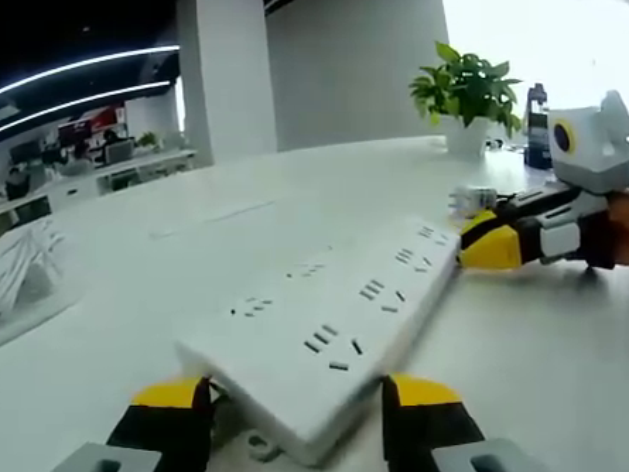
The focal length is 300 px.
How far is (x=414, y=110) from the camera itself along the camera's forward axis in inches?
91.31

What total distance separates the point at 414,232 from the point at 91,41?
4.963 meters

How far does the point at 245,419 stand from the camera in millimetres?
104

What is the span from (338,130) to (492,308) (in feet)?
10.140

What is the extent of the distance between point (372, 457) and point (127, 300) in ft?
0.710

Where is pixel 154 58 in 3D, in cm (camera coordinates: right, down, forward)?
(-265.8, -307.6, 393.2)

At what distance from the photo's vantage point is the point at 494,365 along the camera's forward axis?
0.130 meters

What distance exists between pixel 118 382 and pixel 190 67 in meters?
2.929

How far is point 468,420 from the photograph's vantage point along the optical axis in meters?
0.067

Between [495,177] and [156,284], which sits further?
[495,177]

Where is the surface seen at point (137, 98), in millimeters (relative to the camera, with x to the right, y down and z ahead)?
(-3072, -2478, 4223)

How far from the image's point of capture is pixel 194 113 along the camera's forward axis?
8.106 feet

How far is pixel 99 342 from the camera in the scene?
0.524ft

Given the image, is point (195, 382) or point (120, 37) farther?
point (120, 37)

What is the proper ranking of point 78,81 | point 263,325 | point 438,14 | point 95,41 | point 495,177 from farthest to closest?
point 78,81, point 95,41, point 438,14, point 495,177, point 263,325

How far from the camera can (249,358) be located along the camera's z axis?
10.3cm

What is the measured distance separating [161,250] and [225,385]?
0.244 m

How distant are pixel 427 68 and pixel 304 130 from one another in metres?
2.763

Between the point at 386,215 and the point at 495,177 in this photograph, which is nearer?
the point at 386,215

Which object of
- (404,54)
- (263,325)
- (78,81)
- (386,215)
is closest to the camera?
(263,325)

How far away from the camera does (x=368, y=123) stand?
273.1 centimetres

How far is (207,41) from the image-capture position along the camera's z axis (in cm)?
210.5

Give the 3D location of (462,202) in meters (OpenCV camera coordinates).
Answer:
(0.178, -0.040, 0.325)
